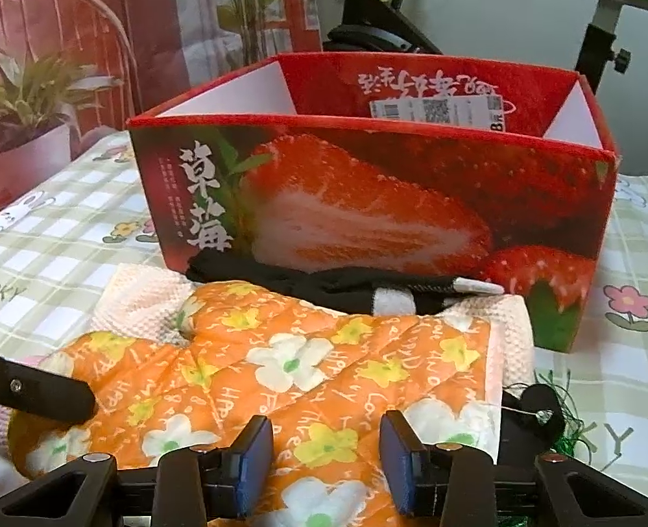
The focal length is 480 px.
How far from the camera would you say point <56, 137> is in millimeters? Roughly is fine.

676

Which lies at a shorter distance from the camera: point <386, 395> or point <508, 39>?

point <386, 395>

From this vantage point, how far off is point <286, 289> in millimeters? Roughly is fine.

297

